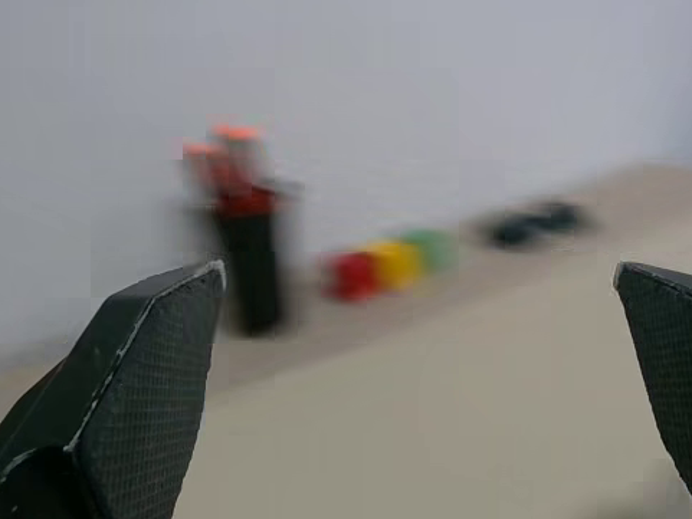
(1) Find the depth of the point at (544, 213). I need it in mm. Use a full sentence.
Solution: Seen from the camera, the point at (544, 213) lies at a depth of 671 millimeters.
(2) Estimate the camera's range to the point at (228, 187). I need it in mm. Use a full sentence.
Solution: Seen from the camera, the point at (228, 187) lies at a depth of 480 millimeters.
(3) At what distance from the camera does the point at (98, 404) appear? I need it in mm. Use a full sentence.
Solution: Along the camera's viewing axis, the point at (98, 404) is 63 millimeters out.
